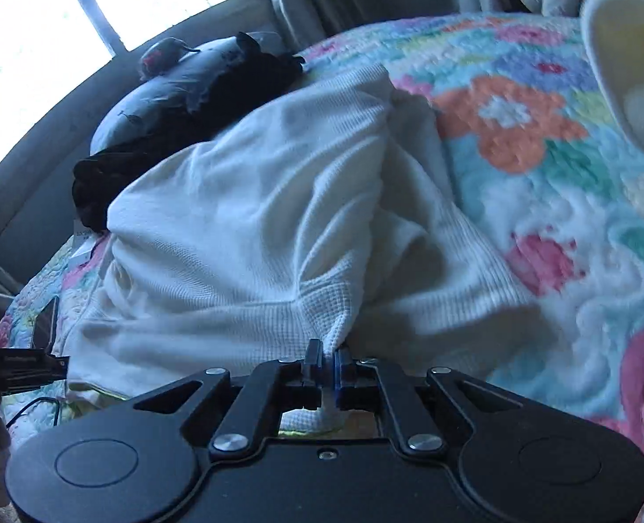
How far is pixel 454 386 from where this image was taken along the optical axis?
0.252 feet

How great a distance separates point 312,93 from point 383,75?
0.075 meters

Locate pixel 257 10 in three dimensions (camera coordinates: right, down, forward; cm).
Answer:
(-29.0, -112.5, 112.6)

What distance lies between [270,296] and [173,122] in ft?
1.792

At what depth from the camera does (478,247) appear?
0.171 m

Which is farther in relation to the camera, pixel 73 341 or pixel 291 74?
pixel 291 74

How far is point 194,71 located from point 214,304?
881 millimetres

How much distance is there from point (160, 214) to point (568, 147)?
39.7 centimetres

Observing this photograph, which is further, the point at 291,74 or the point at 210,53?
the point at 210,53

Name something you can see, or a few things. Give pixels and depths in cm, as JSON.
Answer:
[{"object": "pillow", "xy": [163, 91], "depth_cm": 76.1}]

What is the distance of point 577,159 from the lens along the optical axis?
0.623 feet

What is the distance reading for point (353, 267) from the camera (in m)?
0.160

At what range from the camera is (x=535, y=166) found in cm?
20.4

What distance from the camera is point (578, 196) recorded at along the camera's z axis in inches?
6.76

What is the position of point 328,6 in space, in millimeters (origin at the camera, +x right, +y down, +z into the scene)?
(20, -1057, 1048)

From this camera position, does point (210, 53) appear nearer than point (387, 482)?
No

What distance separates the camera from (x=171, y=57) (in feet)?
2.660

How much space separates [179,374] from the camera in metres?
0.199
